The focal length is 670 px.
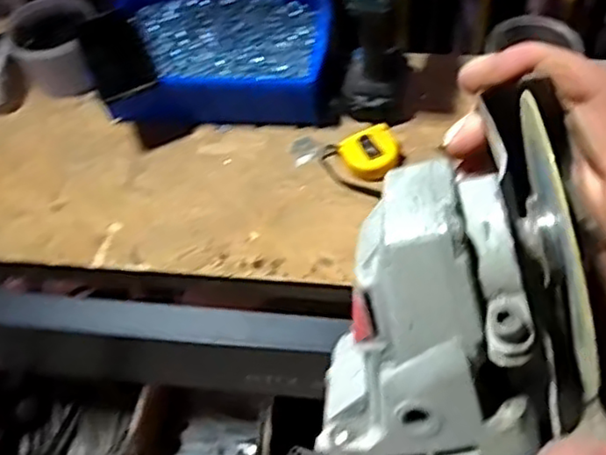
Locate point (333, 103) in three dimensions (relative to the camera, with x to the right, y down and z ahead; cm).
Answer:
(4.1, -16.5, 86.8)

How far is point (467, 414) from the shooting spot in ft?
0.661

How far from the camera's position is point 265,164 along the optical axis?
844mm

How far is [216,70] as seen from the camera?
85.1cm

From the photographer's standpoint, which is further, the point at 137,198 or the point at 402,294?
the point at 137,198

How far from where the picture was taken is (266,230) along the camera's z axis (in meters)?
0.794

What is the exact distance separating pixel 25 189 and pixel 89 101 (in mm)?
148

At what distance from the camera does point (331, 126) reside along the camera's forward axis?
86.1cm

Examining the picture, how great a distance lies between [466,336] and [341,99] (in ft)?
2.305

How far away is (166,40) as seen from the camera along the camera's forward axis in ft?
2.913

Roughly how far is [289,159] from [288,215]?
0.083m

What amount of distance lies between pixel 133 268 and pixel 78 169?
180 millimetres

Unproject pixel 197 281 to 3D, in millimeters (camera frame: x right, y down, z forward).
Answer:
(-117, 58, 770)

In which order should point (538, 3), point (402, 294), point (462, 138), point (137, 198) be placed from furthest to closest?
point (538, 3), point (137, 198), point (462, 138), point (402, 294)

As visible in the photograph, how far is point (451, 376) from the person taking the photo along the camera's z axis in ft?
0.643

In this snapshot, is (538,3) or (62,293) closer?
(62,293)

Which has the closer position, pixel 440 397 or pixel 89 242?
pixel 440 397

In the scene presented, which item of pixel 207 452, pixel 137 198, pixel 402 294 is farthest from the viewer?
pixel 207 452

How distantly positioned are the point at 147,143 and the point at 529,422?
74.7cm

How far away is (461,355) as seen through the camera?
0.637 feet

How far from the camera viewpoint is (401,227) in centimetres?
19.0

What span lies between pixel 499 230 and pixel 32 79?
898 mm

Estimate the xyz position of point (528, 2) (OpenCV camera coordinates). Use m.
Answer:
(0.719, -0.718, 2.016)
